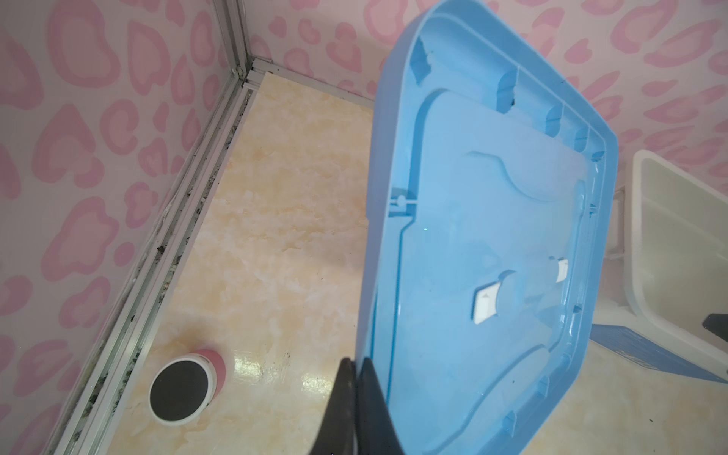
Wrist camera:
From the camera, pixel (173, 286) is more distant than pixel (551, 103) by nineteen centimetres.
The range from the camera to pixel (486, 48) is twelve centimetres.
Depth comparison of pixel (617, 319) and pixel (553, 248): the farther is pixel (617, 319).
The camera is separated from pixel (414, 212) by eleven centimetres.
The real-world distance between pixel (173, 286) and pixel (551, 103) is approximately forty-four centimetres.
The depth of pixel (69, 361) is thirty-one centimetres.
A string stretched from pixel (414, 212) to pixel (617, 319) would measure thirty-nine centimetres.
